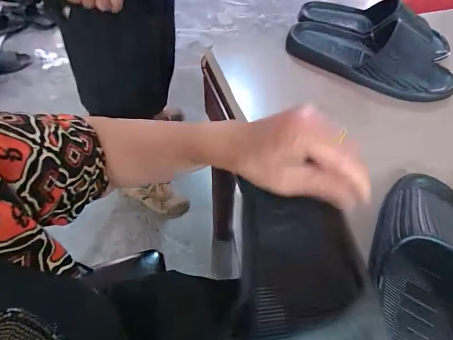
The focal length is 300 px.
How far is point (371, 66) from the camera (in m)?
0.46
